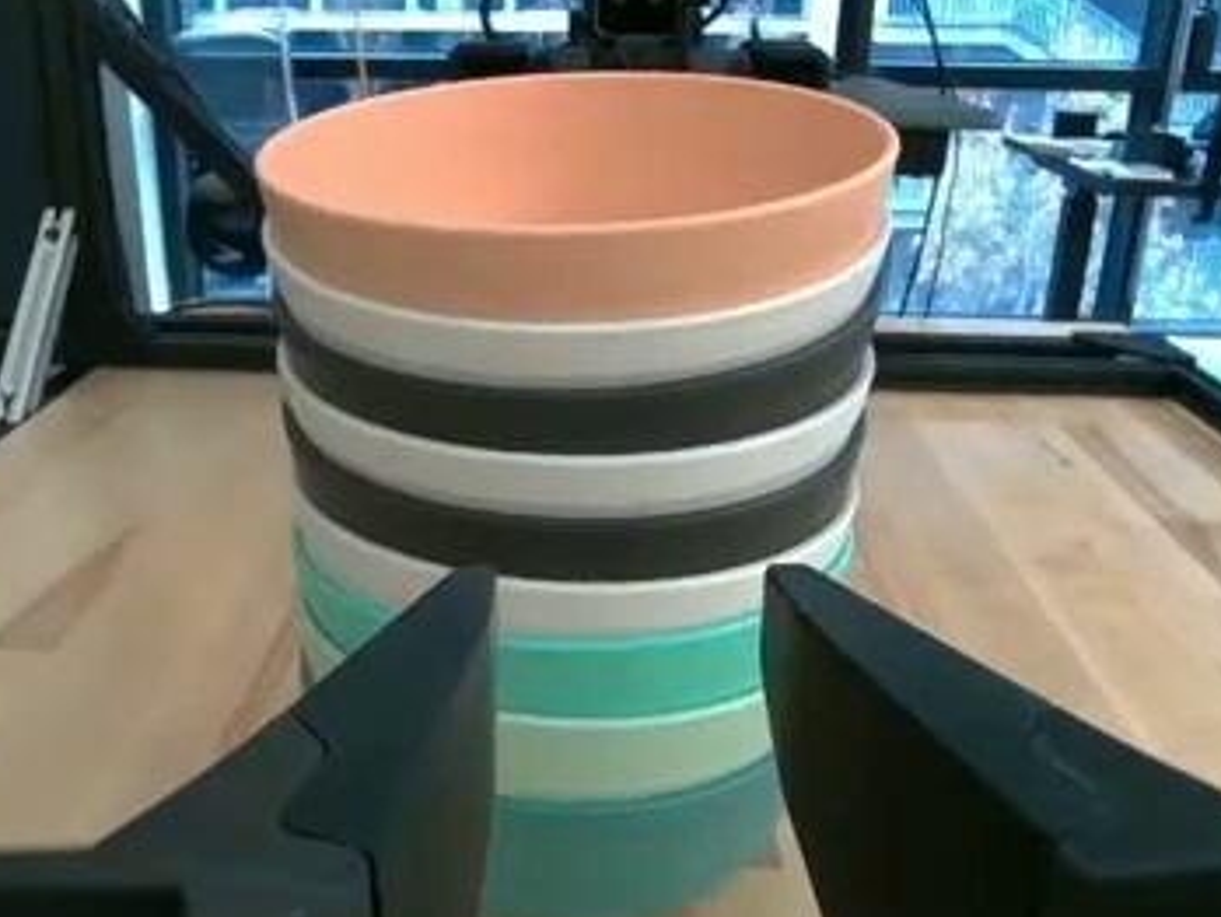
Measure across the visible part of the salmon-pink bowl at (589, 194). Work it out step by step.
True span ~ 12.8 cm
Edge pixels: (267, 197), (886, 197)
Span in pixels = 886 - 267 = 619 px
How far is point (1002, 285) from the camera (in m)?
3.74
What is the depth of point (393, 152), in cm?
30.6
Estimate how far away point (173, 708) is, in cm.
41.9
